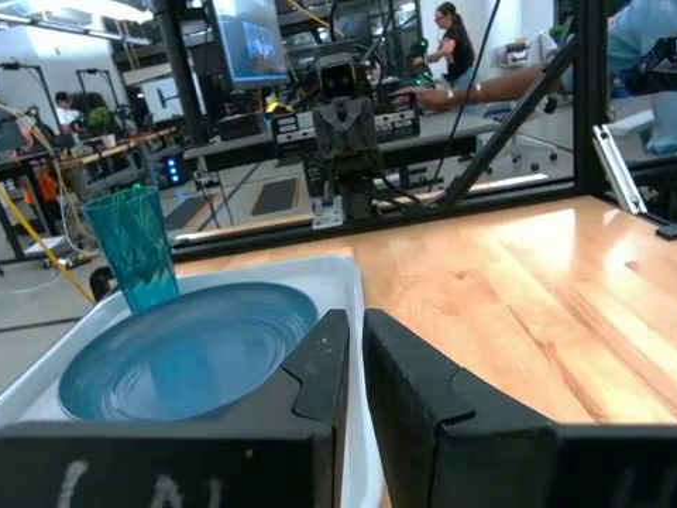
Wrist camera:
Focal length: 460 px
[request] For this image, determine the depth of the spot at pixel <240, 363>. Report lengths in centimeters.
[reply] About 43.9 centimeters.
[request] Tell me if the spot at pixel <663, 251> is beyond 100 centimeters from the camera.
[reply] Nope.
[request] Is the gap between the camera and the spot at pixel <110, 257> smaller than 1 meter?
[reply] Yep.
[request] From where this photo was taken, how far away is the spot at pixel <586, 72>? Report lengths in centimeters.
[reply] About 65.4 centimeters.
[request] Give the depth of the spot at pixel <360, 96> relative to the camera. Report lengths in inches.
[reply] About 23.1 inches.
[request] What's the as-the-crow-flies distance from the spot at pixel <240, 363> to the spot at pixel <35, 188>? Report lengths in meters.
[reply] About 4.702 meters.
